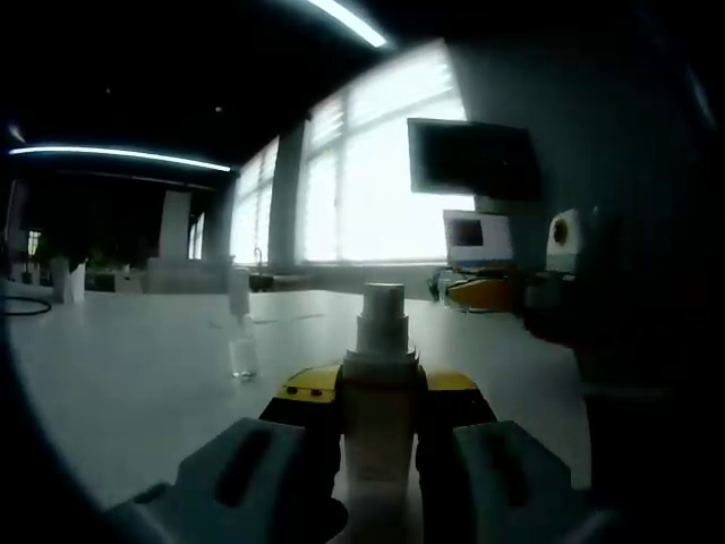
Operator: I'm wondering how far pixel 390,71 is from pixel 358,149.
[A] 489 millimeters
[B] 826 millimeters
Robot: B
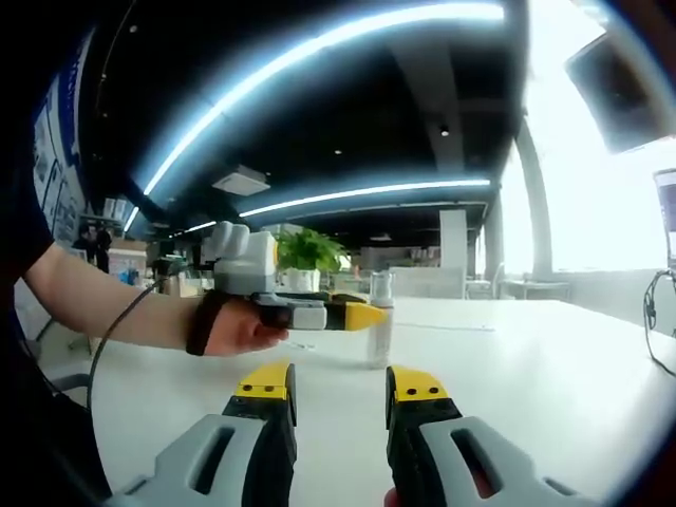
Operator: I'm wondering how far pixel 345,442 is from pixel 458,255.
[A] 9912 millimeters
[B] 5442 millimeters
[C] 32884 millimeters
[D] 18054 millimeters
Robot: B
